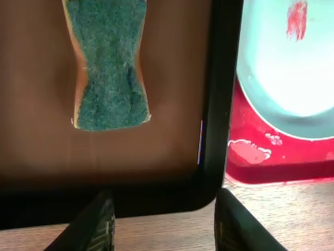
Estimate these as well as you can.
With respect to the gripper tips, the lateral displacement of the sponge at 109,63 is 4 centimeters to the left.
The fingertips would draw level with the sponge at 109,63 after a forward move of 12 centimeters.
